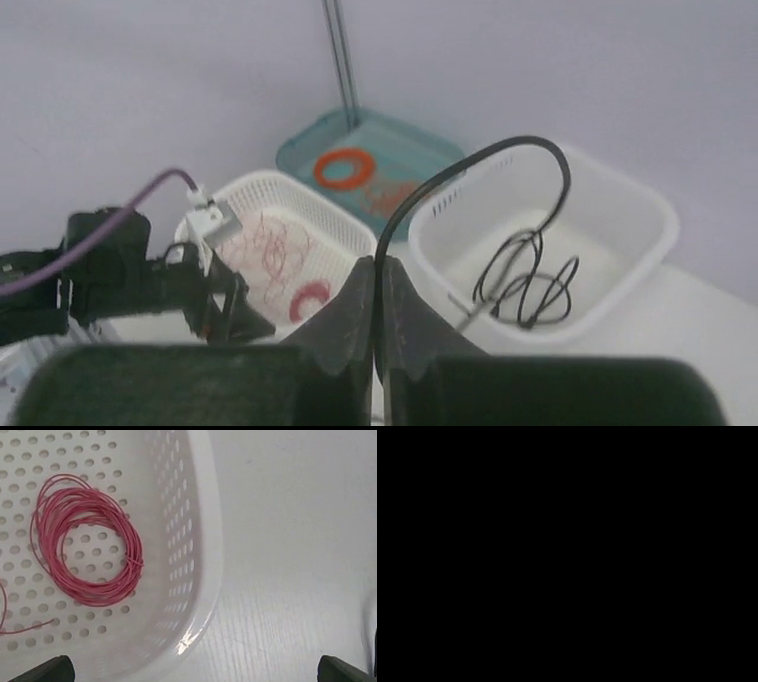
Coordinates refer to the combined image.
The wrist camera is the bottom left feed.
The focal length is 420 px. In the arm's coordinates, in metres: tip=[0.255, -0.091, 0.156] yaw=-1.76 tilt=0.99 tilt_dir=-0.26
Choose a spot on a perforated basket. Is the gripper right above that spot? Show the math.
Perforated basket: pixel (201, 547)
Going straight down, the gripper lands at: (182, 664)
Gap right in the picture ~ 0.010 m
Gap up in the picture ~ 0.060 m
Picture right, in the arm's axes = (cos(yaw), sin(yaw)) = (cos(-1.76), sin(-1.76)) = (-0.188, -0.982)
Picture up, in the arm's axes = (-sin(yaw), cos(yaw)) = (0.982, -0.188)
Move = gap right * picture right + gap up * picture up = 0.010 * (-0.188, -0.982) + 0.060 * (0.982, -0.188) = (0.057, -0.021) m
Goal = tip + move = (0.255, -0.091) + (0.057, -0.021) = (0.312, -0.112) m
Length of the move = sqrt(0.057**2 + (-0.021)**2) = 0.061 m
Lined up (within 0.02 m)? 0.061 >= 0.02, so no
